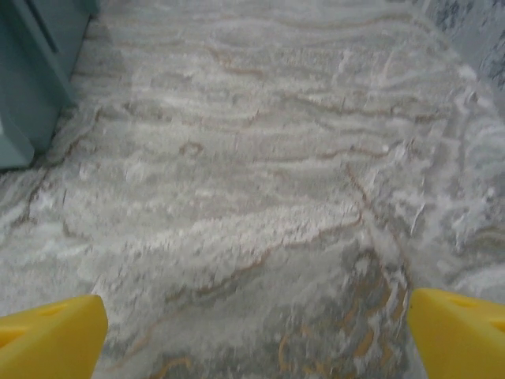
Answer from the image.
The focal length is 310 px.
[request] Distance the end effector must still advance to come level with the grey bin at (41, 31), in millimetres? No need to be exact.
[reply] ~133 mm
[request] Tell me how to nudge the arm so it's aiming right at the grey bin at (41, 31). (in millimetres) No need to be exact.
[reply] Left: 125 mm, then up: 80 mm
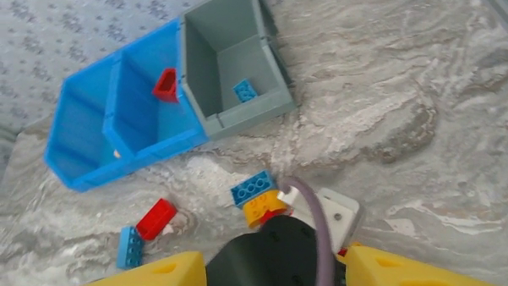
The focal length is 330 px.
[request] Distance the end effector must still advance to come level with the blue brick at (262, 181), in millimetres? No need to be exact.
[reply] ~348 mm
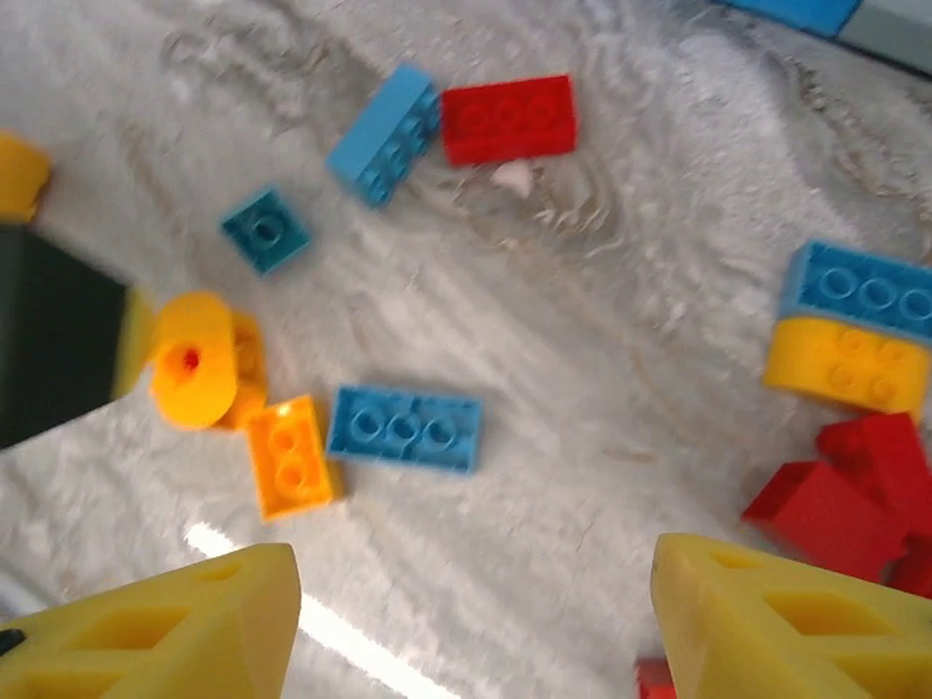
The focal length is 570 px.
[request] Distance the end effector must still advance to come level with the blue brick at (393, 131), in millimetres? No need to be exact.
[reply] ~216 mm
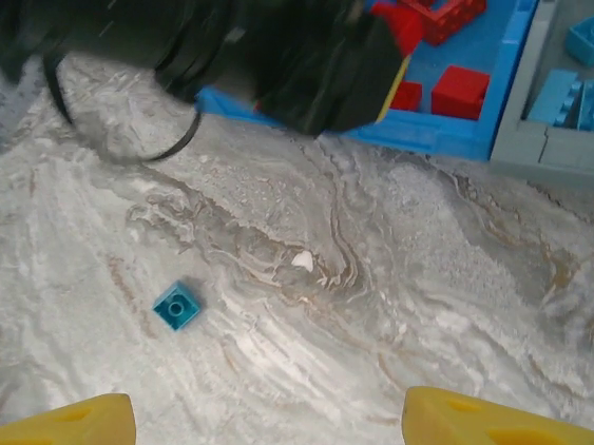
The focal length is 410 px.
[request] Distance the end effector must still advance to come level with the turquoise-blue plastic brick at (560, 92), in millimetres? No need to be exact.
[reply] ~272 mm
